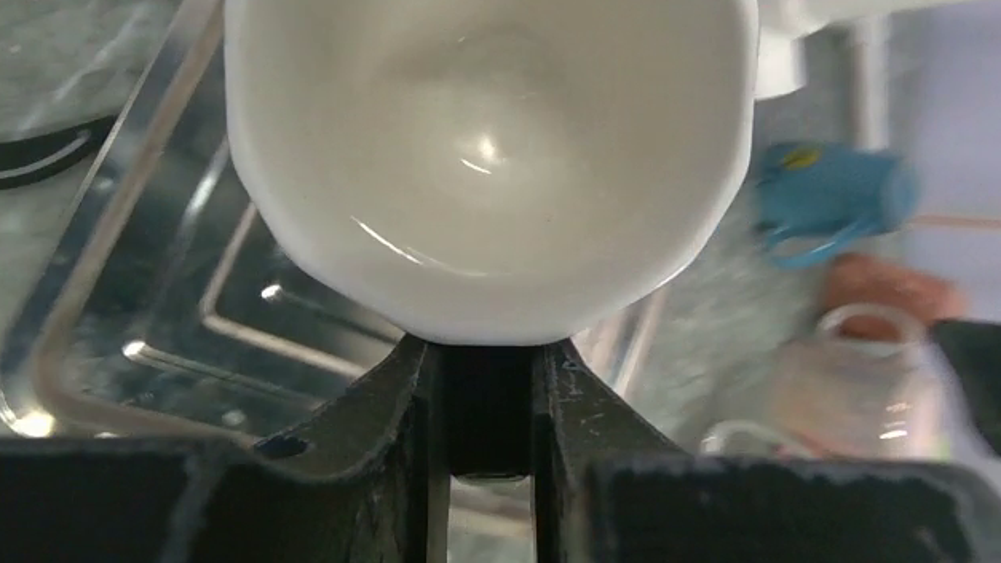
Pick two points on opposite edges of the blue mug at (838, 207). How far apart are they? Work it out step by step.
Real size ≈ 8.6 cm
Opposite edges: (838, 144), (838, 251)
Apparent size = 251 - 144 = 107 px
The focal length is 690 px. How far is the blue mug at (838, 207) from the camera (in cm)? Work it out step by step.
Depth = focal length × real size / apparent size = 690 × 8.6 / 107 = 55.5 cm
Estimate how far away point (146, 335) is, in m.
0.30
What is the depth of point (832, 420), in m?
0.56
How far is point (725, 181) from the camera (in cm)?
10.3
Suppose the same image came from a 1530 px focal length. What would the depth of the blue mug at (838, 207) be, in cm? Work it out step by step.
Depth = focal length × real size / apparent size = 1530 × 8.6 / 107 = 123.0 cm
